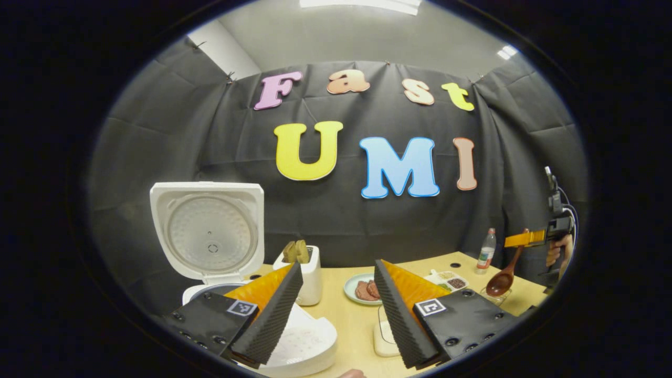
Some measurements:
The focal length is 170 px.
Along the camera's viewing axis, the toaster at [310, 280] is 43.8 centimeters out.
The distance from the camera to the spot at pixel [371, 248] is 75.6 centimeters.
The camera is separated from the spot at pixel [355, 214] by 75.2 centimeters.
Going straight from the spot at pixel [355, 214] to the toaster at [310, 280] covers 39.9 centimeters.
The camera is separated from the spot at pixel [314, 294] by 45.1 centimeters.
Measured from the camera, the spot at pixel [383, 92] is 74.0 centimeters away.
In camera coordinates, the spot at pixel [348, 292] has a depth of 52.2 centimeters.
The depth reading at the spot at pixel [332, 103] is 77.0 centimeters.
